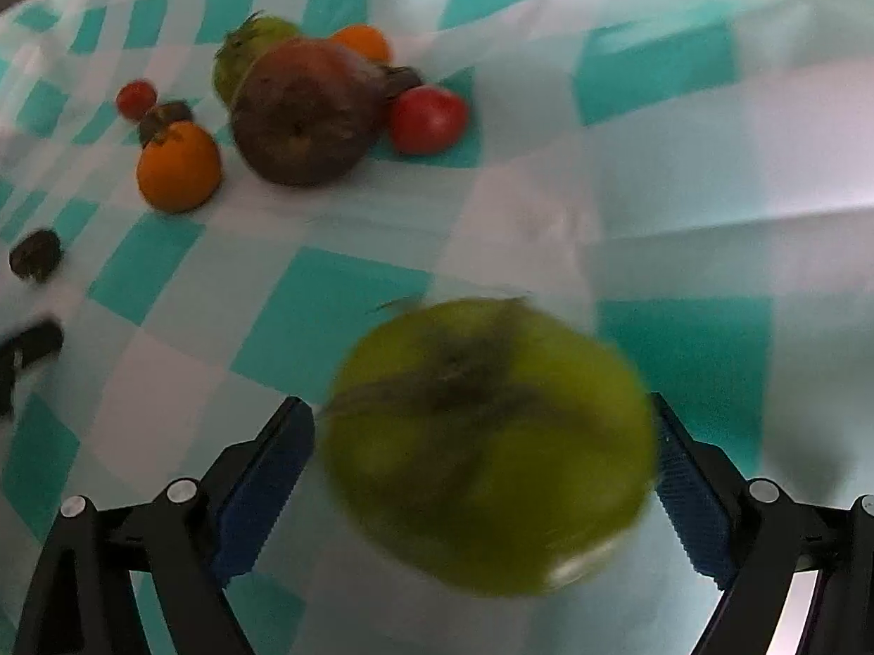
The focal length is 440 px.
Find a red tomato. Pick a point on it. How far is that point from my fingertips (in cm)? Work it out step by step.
Where the fingertips would meet: at (477, 405), depth ~ 12.9 cm
Red tomato: at (427, 117), depth ~ 18.8 cm
Ahead = object depth - fingertip depth = 18.8 - 12.9 = 5.9 cm
Right of the fingertips ~ -2.2 cm
Down from the fingertips ~ -11.4 cm
Distance = sqrt(ahead**2 + right**2 + down**2) = sqrt(5.9**2 + (-2.2)**2 + (-11.4)**2) = 13.0 cm
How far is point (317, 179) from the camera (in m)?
0.189
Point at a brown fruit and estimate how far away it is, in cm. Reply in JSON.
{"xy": [306, 112], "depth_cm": 16.5}
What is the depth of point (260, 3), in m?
0.266
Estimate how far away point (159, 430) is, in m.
0.132
